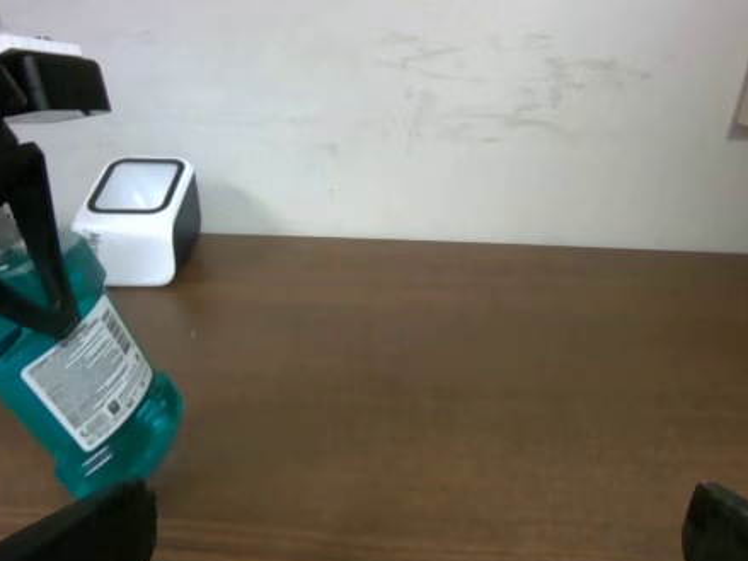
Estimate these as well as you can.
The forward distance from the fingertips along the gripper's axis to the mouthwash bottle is 15.1 centimetres.
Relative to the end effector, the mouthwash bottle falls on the left.
